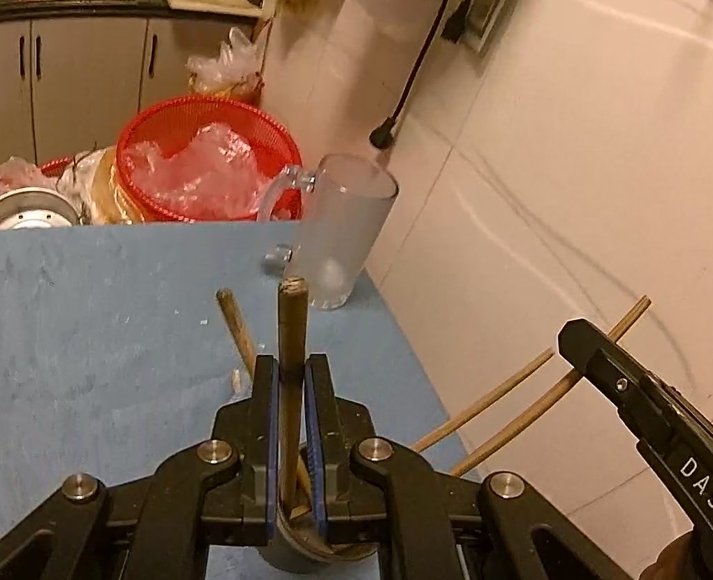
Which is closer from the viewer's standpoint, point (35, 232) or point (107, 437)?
point (107, 437)

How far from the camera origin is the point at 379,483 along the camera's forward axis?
2.99 inches

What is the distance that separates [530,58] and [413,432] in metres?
0.411

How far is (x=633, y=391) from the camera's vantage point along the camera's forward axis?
136 millimetres

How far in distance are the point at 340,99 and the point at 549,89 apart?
0.459m

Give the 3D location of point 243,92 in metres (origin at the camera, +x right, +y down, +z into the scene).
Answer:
(-0.297, -0.541, 1.057)

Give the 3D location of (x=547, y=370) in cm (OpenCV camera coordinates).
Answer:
(21.2, 9.0, 43.4)

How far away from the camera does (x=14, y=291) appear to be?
0.314 metres

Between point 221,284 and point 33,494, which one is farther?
point 221,284

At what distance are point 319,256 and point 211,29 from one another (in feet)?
3.425

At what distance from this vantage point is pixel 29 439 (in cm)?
24.3

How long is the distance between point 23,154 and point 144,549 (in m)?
1.524

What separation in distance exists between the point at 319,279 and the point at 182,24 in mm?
1049

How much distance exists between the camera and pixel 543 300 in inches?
17.19

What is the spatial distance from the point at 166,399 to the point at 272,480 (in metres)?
0.288

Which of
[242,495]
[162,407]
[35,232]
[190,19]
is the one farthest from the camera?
[190,19]

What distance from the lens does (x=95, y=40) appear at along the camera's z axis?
2.988 feet

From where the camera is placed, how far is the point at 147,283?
0.393 m

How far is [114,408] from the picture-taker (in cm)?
29.6

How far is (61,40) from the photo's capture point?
0.853 m

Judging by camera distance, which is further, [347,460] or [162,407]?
[162,407]

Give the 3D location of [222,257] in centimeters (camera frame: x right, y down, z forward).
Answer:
(-14.7, -3.5, 45.6)

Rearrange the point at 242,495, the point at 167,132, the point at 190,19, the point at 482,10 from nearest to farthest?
the point at 242,495, the point at 482,10, the point at 167,132, the point at 190,19
